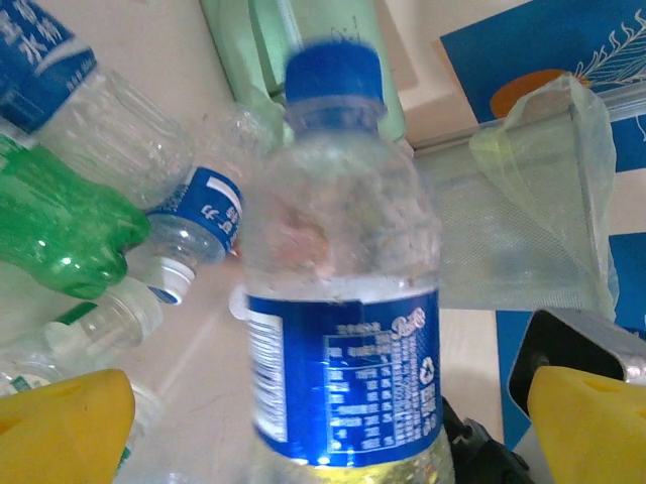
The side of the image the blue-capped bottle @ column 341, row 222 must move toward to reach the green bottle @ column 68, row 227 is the left.
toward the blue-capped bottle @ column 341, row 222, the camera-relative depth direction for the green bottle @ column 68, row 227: closer
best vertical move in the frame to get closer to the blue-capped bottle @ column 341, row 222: up
